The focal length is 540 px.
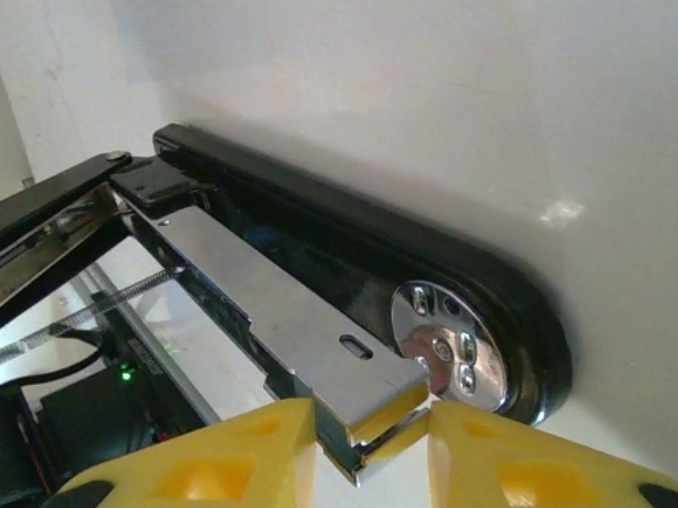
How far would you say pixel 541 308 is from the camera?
9.0 cm

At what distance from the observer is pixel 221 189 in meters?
0.154

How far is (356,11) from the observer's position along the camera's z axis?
0.103 m

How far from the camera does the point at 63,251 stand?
6.67 inches

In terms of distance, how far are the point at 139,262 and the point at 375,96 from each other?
0.776ft

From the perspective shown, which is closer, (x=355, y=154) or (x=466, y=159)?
(x=466, y=159)

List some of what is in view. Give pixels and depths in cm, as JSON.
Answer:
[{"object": "round chrome anvil", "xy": [444, 349], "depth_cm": 9.9}]

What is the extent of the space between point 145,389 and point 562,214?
0.335 m

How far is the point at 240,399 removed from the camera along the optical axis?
248mm

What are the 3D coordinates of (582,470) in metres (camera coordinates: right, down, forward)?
(0.031, 0.027, 0.067)

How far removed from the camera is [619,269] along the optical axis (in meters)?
0.079

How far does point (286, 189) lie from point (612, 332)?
7.6 cm

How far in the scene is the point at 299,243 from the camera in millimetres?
128

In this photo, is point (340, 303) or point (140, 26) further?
point (140, 26)

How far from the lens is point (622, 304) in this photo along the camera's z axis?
8.1cm

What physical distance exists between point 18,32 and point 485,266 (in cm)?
37.6

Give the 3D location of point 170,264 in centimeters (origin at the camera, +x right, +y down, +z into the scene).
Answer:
(-4.4, 0.3, 14.4)
